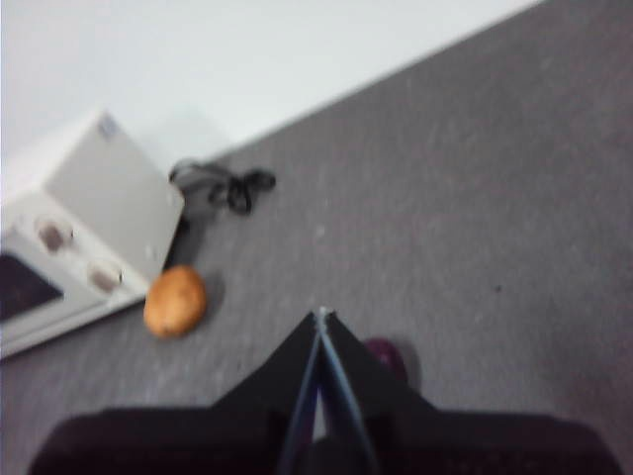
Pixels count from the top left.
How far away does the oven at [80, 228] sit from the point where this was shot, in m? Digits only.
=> 0.477
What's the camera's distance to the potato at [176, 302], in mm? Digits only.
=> 471
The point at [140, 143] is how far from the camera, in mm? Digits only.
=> 844
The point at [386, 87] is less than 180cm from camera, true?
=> Yes
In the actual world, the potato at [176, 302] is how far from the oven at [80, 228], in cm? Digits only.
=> 13.0
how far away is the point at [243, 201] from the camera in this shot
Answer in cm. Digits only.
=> 65.9
